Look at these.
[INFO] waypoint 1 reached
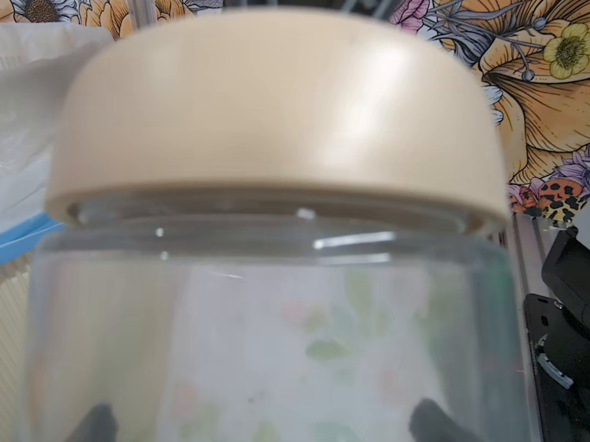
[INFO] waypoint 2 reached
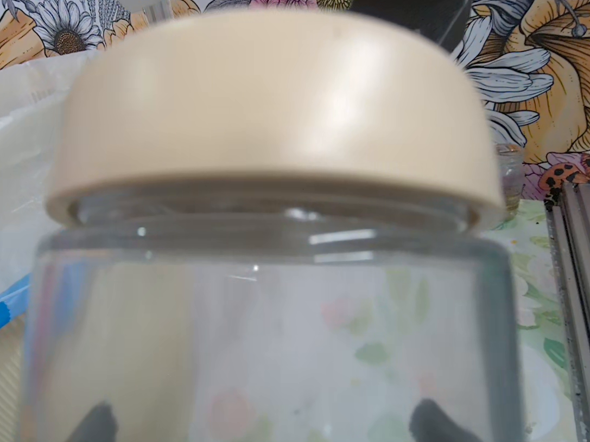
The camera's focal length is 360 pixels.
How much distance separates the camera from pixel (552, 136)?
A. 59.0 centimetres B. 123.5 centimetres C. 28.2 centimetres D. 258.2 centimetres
A. 59.0 centimetres
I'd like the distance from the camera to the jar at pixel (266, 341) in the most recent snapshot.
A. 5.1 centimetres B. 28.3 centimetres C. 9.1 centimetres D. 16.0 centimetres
A. 5.1 centimetres
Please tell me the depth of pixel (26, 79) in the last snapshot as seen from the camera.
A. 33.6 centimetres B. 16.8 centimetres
A. 33.6 centimetres
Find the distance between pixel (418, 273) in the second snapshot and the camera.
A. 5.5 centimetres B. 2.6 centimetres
A. 5.5 centimetres
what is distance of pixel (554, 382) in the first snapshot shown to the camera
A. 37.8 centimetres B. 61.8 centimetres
A. 37.8 centimetres
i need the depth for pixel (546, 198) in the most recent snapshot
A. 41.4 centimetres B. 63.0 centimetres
B. 63.0 centimetres
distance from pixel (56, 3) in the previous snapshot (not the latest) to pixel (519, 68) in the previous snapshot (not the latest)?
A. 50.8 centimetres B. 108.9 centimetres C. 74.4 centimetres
C. 74.4 centimetres
